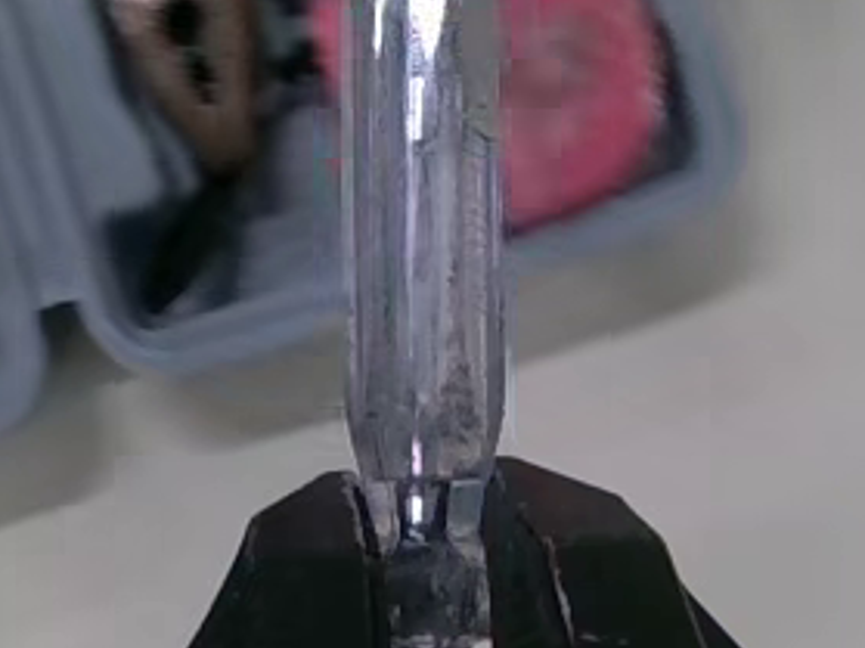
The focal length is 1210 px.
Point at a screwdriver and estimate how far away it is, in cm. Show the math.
Location: (420, 82)
Endpoints: (361, 475), (488, 473)
Size in the image = √((488 − 361)² + (475 − 473)²) = 127 px
Real size ≈ 1.0 cm
Distance = focal length × real size / size in the image = 1210 × 1.0 / 127 = 9.5 cm
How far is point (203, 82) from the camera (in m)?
0.22
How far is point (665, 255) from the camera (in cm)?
22.3
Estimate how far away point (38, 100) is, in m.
0.22
